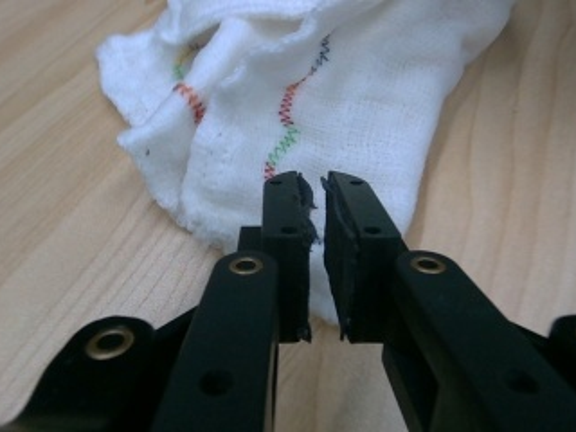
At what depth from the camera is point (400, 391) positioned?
2.91 inches

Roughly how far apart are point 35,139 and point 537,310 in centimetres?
19.7

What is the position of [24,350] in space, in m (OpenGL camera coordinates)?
(-0.081, -0.041, -0.119)

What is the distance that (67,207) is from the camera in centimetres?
14.3

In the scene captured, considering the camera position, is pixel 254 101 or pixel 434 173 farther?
pixel 434 173

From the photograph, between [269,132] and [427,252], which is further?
[269,132]

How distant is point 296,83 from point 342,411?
10.6 cm

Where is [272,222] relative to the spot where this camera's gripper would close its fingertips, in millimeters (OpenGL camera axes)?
(-8, -6, 24)

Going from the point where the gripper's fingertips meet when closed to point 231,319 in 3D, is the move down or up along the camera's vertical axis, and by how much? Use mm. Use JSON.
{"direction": "down", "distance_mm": 21}

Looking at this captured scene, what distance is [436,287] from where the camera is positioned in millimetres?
68

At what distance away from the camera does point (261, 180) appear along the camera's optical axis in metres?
0.121

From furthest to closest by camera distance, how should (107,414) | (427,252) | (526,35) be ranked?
(526,35) > (427,252) > (107,414)

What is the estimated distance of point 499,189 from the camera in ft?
0.483

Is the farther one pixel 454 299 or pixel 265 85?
pixel 265 85

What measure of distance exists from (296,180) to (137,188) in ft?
0.241

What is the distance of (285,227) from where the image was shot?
82mm

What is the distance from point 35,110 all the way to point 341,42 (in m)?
0.131

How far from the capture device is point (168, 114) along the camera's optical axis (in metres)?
0.118

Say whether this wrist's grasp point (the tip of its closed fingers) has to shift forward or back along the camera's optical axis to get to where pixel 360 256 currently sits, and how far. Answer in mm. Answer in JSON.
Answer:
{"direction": "back", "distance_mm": 29}

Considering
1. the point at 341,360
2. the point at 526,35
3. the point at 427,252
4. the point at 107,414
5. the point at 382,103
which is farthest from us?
the point at 526,35

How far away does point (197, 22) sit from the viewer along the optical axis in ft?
0.514

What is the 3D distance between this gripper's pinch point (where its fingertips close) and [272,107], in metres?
0.043

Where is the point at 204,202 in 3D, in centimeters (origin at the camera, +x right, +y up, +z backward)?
(-2.6, 0.4, -11.9)

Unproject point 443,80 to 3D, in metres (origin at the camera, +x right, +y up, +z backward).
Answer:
(0.059, 0.051, -0.147)

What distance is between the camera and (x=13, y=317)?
0.124 metres

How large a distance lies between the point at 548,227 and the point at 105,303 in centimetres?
15.5
